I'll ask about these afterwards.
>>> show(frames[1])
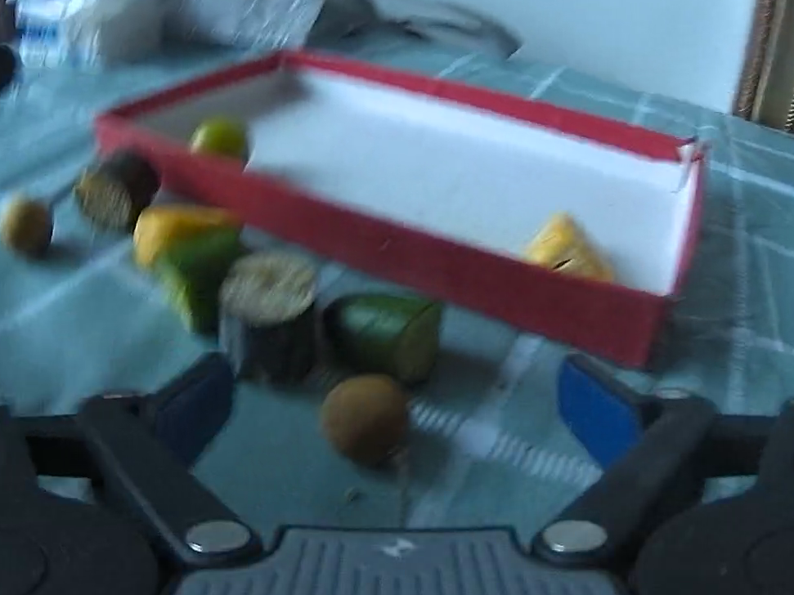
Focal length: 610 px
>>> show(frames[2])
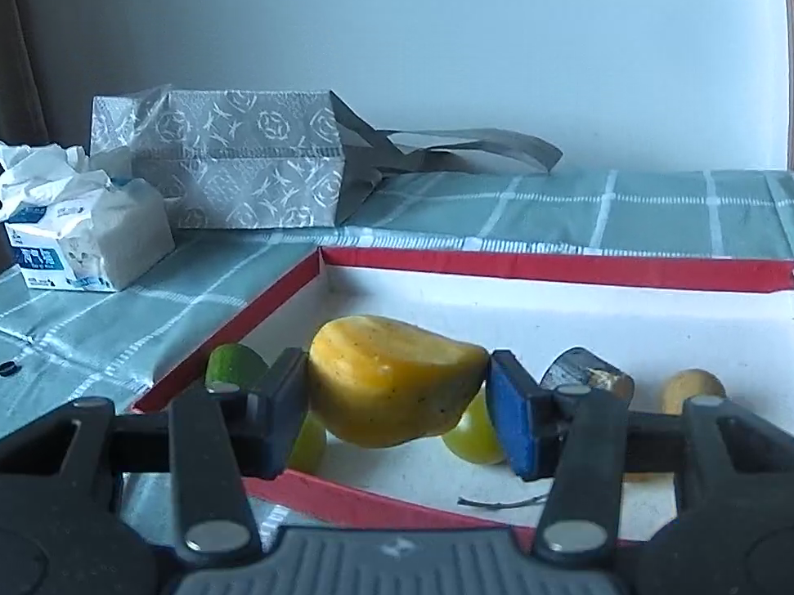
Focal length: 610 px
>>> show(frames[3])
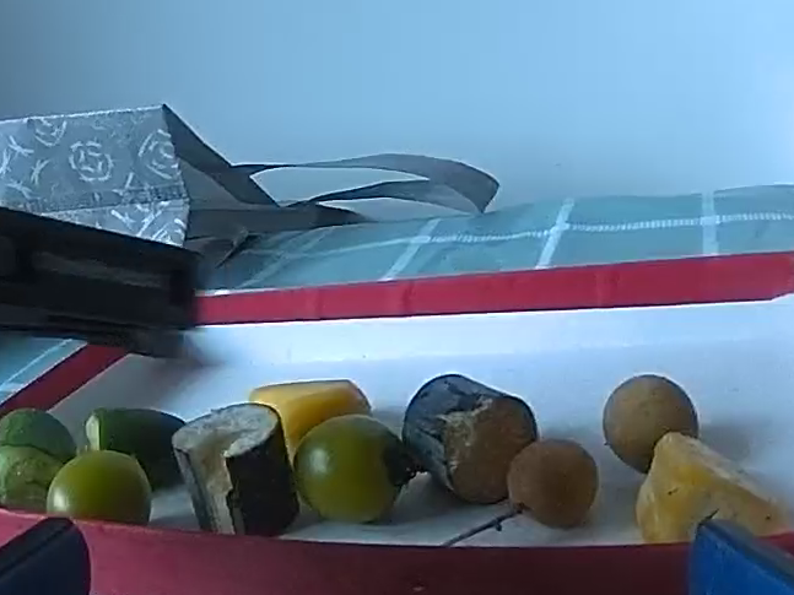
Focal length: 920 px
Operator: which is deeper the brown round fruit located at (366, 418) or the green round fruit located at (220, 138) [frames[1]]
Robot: green round fruit
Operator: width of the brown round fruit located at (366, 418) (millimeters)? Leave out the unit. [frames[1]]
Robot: 28
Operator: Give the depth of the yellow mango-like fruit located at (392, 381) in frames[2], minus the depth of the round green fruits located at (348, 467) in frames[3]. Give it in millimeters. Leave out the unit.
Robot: -144
